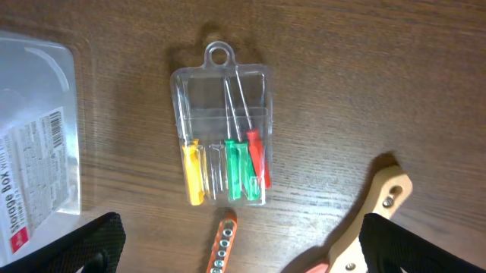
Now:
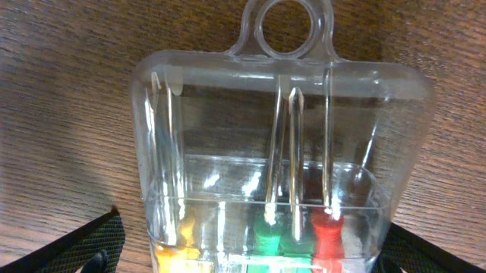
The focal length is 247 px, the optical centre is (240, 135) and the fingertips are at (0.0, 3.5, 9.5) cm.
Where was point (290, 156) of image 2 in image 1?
[231, 104]
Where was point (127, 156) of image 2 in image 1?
[167, 114]
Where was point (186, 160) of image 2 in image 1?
[191, 111]
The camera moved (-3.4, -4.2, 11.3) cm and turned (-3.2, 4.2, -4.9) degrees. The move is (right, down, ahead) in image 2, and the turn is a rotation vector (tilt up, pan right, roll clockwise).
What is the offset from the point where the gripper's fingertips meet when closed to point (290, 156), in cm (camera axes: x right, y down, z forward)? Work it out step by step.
Same point in image 1: (231, 104)
Lens distortion: small
Corrected for the turn = (231, 104) rotated by (3.2, -4.2, 4.9) degrees = (216, 88)
Disparity in x = 216 - 290 = -74 px
Pixels from centre = 216 - 240 = -24 px
Depth = (focal length × move right - pixels from centre × move ahead) / disparity = (247 × (-3.4) - (-24) × 11.3) / (-74) = (-839.8 - (-271.2)) / (-74) = -568.6 / (-74) = 7.7 cm
Right of the camera = (x - centre x) × depth / focal length = (290 - 240) × 7.7 / 247 = 1.6 cm
Down from the camera = (y - centre y) × depth / focal length = (156 - 135) × 7.7 / 247 = 0.7 cm
Offset = (right, down, depth) - fingertips = (1.6, 0.7, 7.7) - (0.0, 3.5, 9.5) = (1.6, -2.8, -1.8) cm
Between the fingers? no
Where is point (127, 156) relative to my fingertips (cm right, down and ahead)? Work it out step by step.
Same point in image 1: (167, 114)
Lens distortion: small
Corrected for the turn = (167, 114) rotated by (3.2, -4.2, 4.9) degrees = (149, 92)
Disparity in y = 92 - 156 = -64 px
Pixels from centre = 92 - 135 = -43 px
Depth = (focal length × move down - pixels from centre × move ahead) / disparity = (247 × (-4.2) - (-43) × 11.3) / (-64) = (-1037.4 - (-485.9)) / (-64) = -551.5 / (-64) = 8.6 cm
Right of the camera = (x - centre x) × depth / focal length = (127 - 240) × 8.6 / 247 = -3.9 cm
Down from the camera = (y - centre y) × depth / focal length = (156 - 135) × 8.6 / 247 = 0.7 cm
Offset = (right, down, depth) - fingertips = (-3.9, 0.7, 8.6) - (0.0, 3.5, 9.5) = (-3.9, -2.8, -0.9) cm
Between the fingers? no
